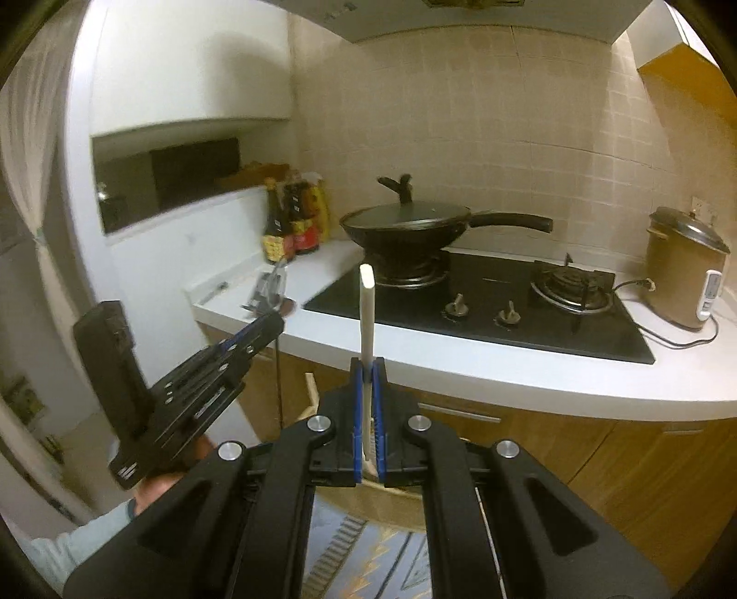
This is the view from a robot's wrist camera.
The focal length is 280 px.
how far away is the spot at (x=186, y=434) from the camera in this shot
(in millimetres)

around 126 millimetres

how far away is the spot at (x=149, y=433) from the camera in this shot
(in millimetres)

around 114 millimetres

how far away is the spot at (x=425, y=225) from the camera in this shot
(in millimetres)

around 525 millimetres

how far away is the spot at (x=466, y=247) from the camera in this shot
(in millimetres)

around 878 millimetres

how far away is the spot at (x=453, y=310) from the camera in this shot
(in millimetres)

around 498 millimetres

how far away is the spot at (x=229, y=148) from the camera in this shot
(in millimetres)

around 1021 millimetres

